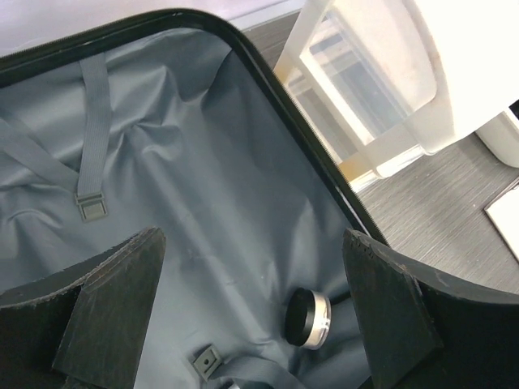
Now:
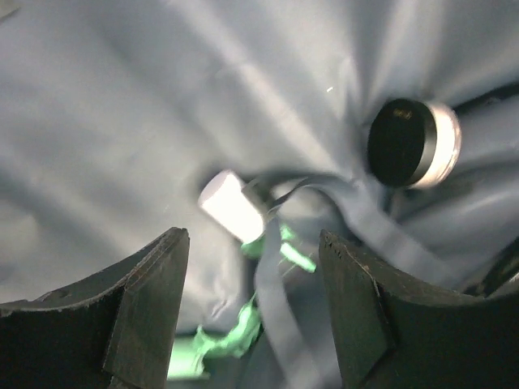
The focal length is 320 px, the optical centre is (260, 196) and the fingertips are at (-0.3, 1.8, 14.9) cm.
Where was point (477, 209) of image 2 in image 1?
[344, 364]
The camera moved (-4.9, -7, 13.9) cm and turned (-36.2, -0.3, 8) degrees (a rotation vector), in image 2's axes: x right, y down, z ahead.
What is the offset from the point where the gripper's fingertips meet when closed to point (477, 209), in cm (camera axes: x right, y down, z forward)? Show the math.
Match in image 1: (344, 364)
Lens distortion: small
Without the rotation = (344, 364) rotated by (36.2, 0.3, -8) degrees = (345, 137)
Disparity in x = 345 - 477 = -132 px
Pixels from centre = 345 - 260 = 85 px
Depth = (focal length · move right - pixels from centre · move ahead) / disparity = (320 · (-4.9) - 85 · 13.9) / (-132) = (-1568 - 1181.5) / (-132) = -2749.5 / (-132) = 20.8 cm
Right of the camera ≈ 14.3 cm
Down from the camera ≈ 0.9 cm
Offset = (right, down, depth) - fingertips = (14.3, 0.9, 20.8) - (-0.3, 1.8, 14.9) = (14.6, -0.9, 5.9) cm
Would the fingertips close on that exact spot? no
